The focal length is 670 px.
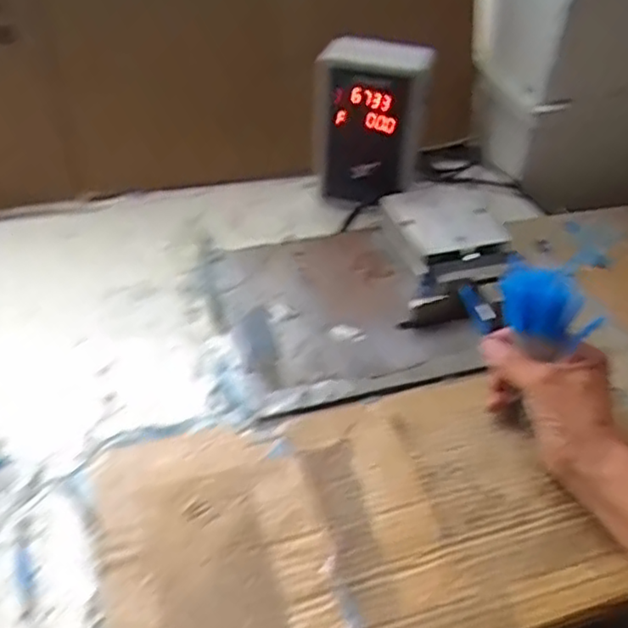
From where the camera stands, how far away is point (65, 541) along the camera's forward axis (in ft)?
1.57

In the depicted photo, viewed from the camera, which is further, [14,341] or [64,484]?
[14,341]

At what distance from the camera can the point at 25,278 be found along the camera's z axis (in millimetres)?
709

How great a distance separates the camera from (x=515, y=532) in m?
0.49

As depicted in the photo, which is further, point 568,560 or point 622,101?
point 622,101

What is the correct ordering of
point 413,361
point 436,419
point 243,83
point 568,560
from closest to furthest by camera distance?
1. point 568,560
2. point 436,419
3. point 413,361
4. point 243,83

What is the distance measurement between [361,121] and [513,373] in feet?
1.15

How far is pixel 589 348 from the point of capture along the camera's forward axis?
1.695 ft

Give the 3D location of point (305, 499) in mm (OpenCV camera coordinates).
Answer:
(-6, 140, 507)

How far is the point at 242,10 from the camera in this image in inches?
35.10

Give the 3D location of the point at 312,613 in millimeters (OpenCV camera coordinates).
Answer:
(-1, 198, 444)

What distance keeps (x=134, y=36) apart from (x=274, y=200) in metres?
0.37

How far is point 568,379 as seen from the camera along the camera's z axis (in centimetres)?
51.3

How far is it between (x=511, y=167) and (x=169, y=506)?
60.5 cm

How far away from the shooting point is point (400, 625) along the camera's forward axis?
0.44 m

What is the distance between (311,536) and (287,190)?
1.491 feet

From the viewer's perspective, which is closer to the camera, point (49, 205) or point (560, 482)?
point (560, 482)

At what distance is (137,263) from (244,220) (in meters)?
0.14

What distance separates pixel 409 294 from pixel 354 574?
304mm

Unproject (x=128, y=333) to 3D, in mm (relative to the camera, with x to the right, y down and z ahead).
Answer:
(-179, 18, 648)

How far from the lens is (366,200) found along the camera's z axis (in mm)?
793

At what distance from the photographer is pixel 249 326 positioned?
0.64 meters

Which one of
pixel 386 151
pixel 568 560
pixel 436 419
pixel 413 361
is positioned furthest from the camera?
pixel 386 151
